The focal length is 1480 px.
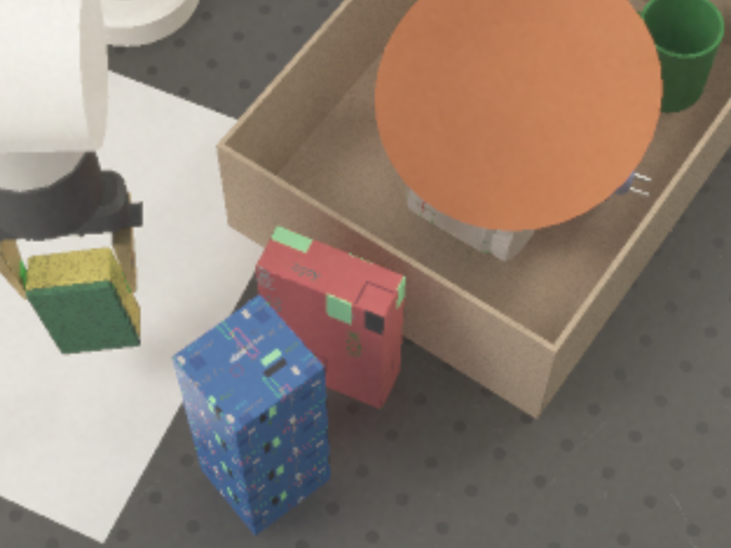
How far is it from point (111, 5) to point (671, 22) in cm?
48.1

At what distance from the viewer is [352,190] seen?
123.2 cm

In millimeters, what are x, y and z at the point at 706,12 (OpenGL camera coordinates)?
(283, 216, -1237)

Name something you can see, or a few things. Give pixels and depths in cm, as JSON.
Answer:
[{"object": "box", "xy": [338, 312], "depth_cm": 102.7}, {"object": "mug", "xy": [682, 33], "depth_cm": 127.5}]

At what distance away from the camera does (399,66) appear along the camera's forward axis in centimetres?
116.0

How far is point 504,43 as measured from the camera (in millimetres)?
1162

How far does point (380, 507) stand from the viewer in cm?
110.4

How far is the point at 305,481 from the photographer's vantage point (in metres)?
1.078

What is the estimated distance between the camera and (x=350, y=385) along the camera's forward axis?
1.127 metres

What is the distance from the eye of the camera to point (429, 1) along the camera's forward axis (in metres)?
1.163

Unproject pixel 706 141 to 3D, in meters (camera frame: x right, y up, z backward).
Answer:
(0.256, 0.099, -1.117)

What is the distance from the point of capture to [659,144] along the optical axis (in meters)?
1.255
